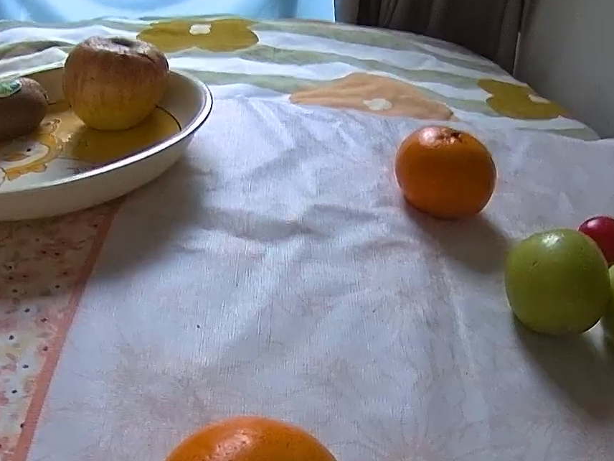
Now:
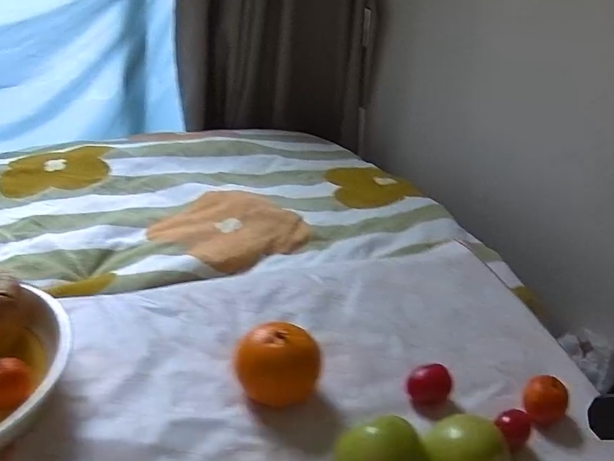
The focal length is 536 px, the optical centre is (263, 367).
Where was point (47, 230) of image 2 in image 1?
hidden
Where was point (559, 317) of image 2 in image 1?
out of view
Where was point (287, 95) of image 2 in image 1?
[445, 8]
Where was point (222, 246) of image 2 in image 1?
hidden
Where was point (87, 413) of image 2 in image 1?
[216, 185]
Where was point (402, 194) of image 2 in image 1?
[554, 114]
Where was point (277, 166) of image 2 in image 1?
[430, 65]
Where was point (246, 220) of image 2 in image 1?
[396, 102]
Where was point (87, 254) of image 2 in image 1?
hidden
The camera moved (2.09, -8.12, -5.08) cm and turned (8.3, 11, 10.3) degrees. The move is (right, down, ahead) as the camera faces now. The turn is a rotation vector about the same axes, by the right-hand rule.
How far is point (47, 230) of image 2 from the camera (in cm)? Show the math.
Match in image 1: hidden, so can't triangulate
Depth ≈ 90.6 cm
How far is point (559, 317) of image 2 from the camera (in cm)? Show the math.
Match in image 1: out of view, so can't triangulate
Depth ≈ 97.4 cm
